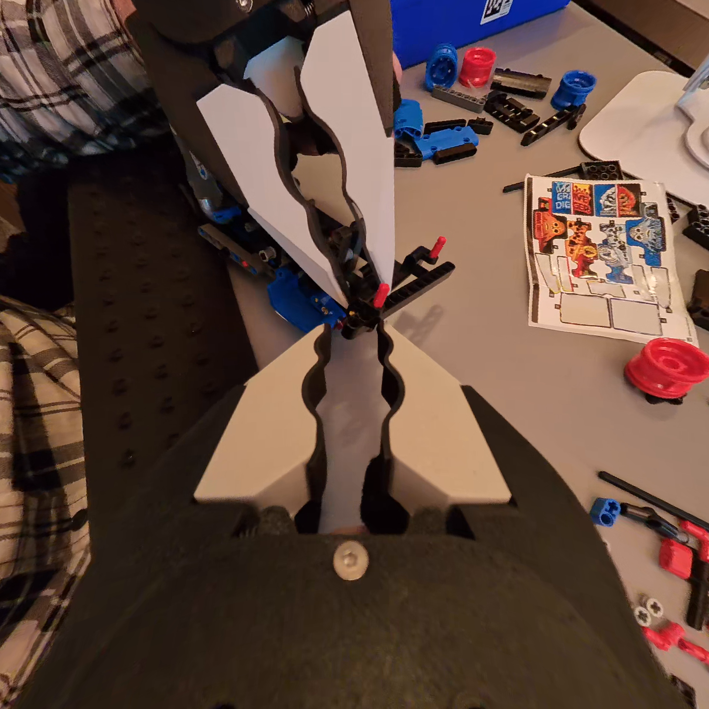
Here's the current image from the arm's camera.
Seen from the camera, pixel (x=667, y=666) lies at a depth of 13.8 cm.
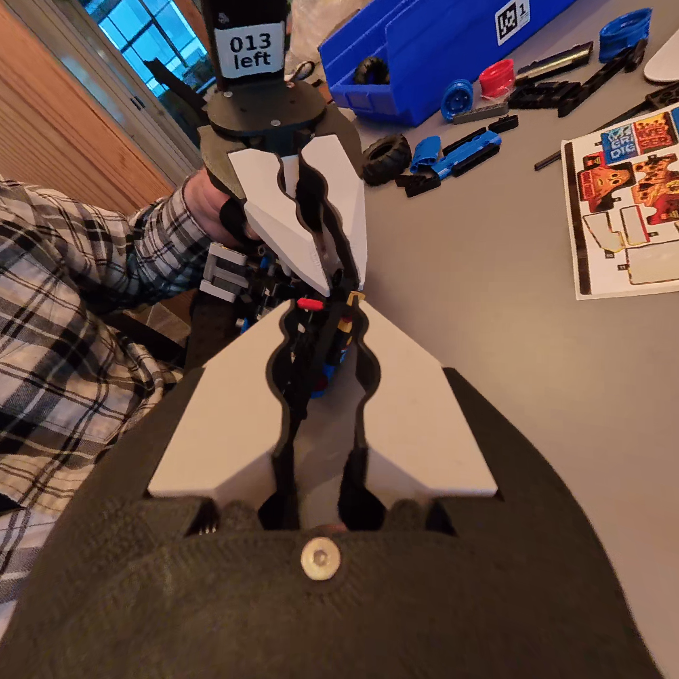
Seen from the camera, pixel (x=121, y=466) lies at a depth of 6.5 cm.
